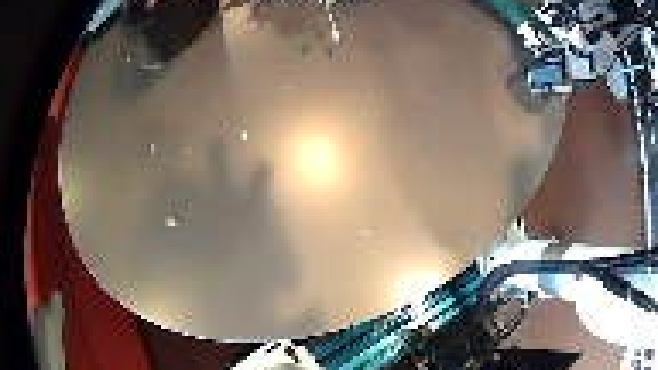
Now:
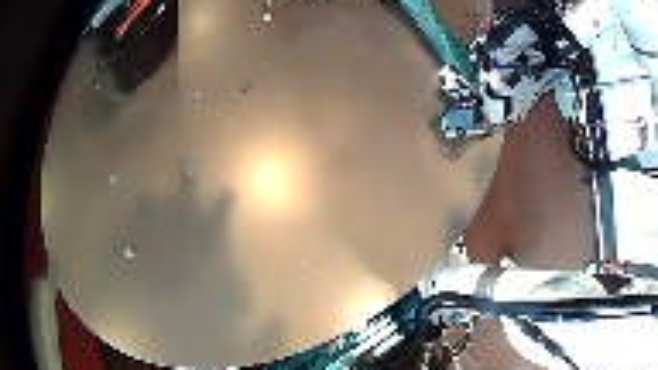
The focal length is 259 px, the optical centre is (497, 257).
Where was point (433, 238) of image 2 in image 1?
[497, 209]
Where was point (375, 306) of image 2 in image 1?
[431, 282]
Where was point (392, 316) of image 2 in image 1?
[450, 290]
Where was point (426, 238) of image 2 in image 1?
[489, 210]
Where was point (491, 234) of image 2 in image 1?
[544, 215]
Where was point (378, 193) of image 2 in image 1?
[442, 162]
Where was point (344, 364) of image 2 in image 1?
[399, 337]
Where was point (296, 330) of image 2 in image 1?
[350, 303]
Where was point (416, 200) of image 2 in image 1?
[479, 170]
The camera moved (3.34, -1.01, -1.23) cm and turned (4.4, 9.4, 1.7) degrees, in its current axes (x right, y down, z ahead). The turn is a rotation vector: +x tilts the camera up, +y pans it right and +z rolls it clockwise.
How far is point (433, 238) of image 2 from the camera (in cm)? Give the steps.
Match in image 1: (497, 209)
Lens distortion: small
Corrected for the turn = (497, 209) rotated by (-4.4, -9.4, -1.7) degrees = (453, 229)
Parallax in x = 453 - 433 = 20 px
Pixels from centre = 453 - 497 = -44 px
Depth = (focal length · move right - pixels from centre · move ahead) / parallax = (259 · 3.34 - (-44) · (-1.23)) / 20 = (865.06 - 54.12) / 20 = 810.94 / 20 = 40.5 cm
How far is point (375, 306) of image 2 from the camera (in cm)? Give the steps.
Match in image 1: (431, 282)
Lens distortion: too large to triangulate
Depth ≈ 33.8 cm
